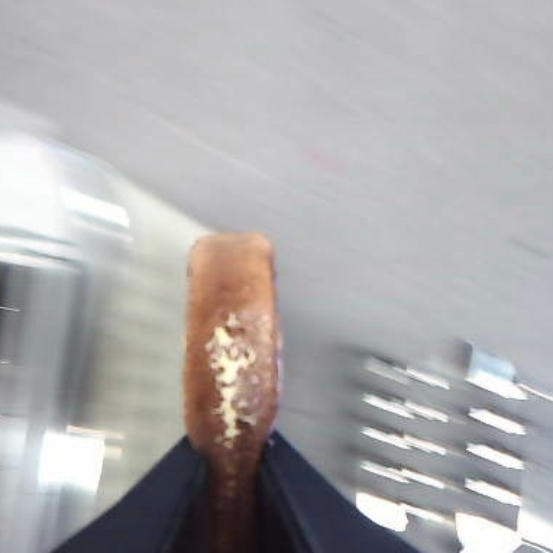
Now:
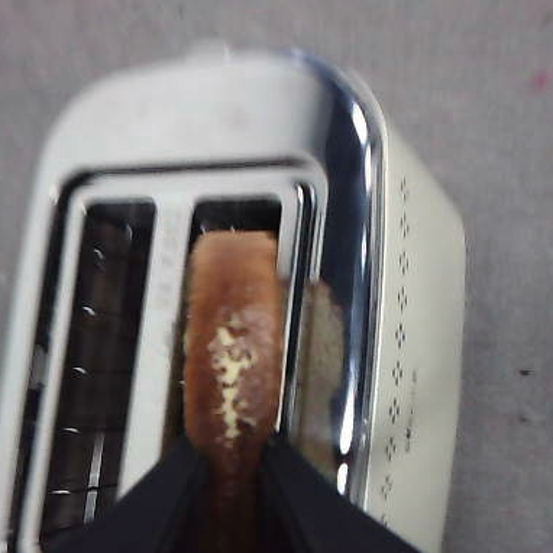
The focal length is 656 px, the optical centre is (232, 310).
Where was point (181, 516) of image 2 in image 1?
on the gripper
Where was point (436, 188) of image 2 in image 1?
hidden
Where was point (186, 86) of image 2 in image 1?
out of view
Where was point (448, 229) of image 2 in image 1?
hidden
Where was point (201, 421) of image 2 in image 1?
moved
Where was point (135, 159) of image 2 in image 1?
out of view
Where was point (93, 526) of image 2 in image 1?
on the gripper
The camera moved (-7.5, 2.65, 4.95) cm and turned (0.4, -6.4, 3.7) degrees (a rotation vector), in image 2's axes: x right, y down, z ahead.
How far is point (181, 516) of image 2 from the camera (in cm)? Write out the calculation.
In image 1: it moves with the camera, so can't triangulate
Estimated depth ≈ 9.6 cm
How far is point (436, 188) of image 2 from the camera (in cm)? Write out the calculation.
In image 1: hidden, so can't triangulate
Estimated depth ≈ 30.2 cm
